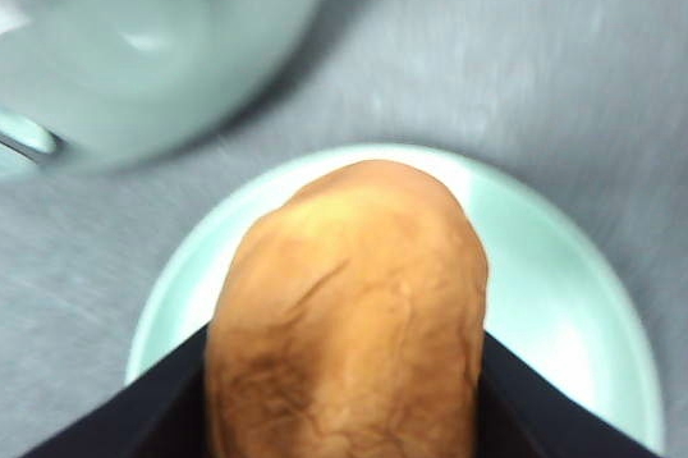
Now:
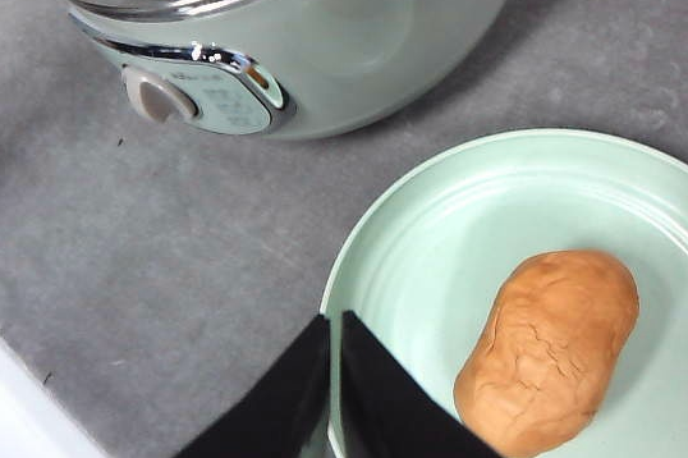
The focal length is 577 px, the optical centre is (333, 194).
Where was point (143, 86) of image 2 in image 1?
out of view
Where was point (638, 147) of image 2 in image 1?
[461, 164]
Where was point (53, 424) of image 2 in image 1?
out of view
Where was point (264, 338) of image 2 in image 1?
[67, 414]
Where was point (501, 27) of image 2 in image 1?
[316, 24]
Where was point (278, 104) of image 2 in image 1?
[38, 141]
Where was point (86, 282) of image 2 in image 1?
out of view
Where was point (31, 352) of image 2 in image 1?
out of view
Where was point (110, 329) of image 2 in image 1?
out of view
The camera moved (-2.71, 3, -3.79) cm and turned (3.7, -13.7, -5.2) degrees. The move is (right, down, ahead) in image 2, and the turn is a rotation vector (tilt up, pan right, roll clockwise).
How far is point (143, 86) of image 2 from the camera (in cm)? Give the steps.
In image 1: out of view, so can't triangulate
Depth ≈ 27.2 cm
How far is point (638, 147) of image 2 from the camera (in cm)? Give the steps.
In image 1: (461, 164)
Lens distortion: small
Without the rotation = (461, 164) rotated by (-3.7, 13.7, 5.2) degrees = (617, 220)
Shift in y = 220 - 147 = 73 px
Pixels from centre = 220 - 194 = 26 px
Depth = (focal length × move down - pixels from centre × move ahead) / shift = (577 × 3 - 26 × (-3.79)) / 73 = (1731 - (-98.54)) / 73 = 1829.54 / 73 = 25.1 cm
